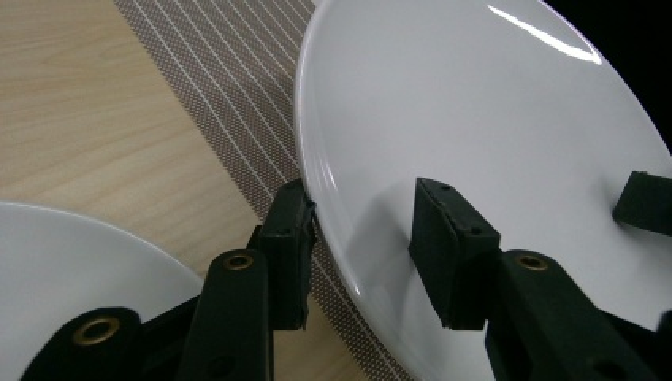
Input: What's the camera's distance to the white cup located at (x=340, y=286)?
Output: I can't see the white cup here.
Input: Give an estimate of the distance between the spot at (x=16, y=57) and the spot at (x=279, y=107).
Output: Looks like 134 millimetres.
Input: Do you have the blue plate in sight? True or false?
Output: false
Input: Based on this photo, what's the distance between the spot at (x=38, y=57) and the spot at (x=517, y=269)?
Output: About 232 millimetres.
Input: Can you see the big plate? True or false?
Output: true
